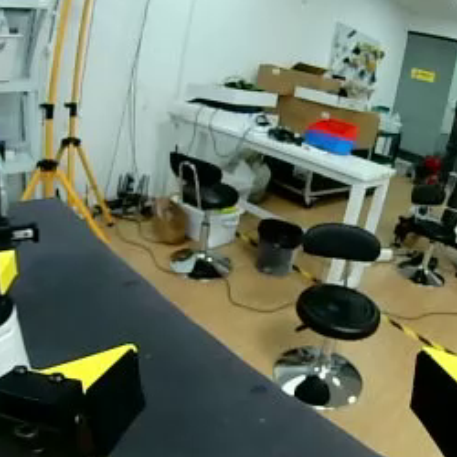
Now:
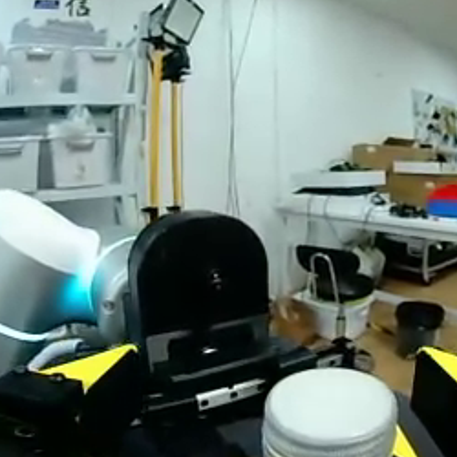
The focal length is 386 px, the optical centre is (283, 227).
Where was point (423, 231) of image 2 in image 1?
[292, 157]
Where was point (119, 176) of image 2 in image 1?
[27, 72]
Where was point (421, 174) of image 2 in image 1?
[320, 104]
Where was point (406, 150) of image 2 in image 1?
[314, 78]
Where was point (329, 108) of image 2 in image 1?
[244, 26]
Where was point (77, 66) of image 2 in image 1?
out of view
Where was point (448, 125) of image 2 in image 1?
[368, 62]
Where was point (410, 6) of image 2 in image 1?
out of view
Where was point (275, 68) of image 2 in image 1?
out of view
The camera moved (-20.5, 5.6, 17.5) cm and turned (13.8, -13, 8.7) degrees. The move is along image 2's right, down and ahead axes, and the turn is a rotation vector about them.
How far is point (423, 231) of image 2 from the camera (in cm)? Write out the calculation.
Same point in image 1: (292, 157)
Lens distortion: too large to triangulate
Estimated depth ≈ 174.8 cm
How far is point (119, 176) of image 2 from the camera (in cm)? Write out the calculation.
Same point in image 1: (27, 72)
Lens distortion: too large to triangulate
Estimated depth ≈ 190.3 cm
